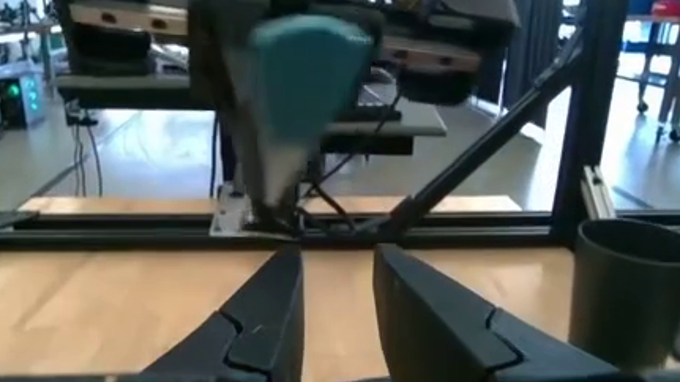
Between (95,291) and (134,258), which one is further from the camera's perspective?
(134,258)

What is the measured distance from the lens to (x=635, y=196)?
3.145 m

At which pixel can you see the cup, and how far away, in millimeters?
[638, 295], 363 millimeters

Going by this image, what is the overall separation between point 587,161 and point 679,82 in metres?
4.438

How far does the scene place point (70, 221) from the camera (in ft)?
2.086

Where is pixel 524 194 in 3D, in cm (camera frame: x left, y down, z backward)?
(-104.6, 2.0, -305.3)

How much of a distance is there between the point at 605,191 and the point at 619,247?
23.4cm

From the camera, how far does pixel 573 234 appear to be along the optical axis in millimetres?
661

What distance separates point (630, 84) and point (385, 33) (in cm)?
584.2

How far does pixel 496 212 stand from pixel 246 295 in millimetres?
677

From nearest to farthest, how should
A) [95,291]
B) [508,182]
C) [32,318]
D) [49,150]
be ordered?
[32,318] → [95,291] → [508,182] → [49,150]

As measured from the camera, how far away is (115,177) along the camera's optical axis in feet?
9.855

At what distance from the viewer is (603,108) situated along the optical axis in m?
0.605

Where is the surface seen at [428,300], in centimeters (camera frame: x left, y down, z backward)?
(-1.3, 1.7, -8.0)

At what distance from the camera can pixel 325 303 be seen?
52.4cm

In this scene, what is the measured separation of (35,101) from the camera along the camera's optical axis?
4.521m

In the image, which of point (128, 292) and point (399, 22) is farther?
point (128, 292)

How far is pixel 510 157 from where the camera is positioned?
3796mm
